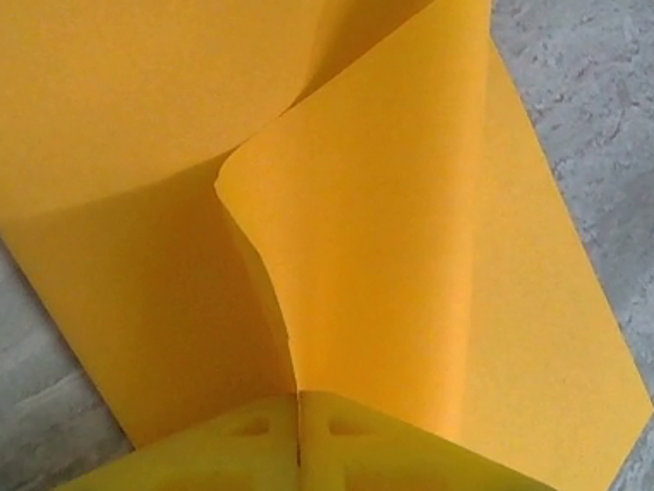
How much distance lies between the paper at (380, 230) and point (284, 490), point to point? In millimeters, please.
49 mm
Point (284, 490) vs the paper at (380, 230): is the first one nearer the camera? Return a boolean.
true
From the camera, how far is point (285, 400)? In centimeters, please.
8.8 cm
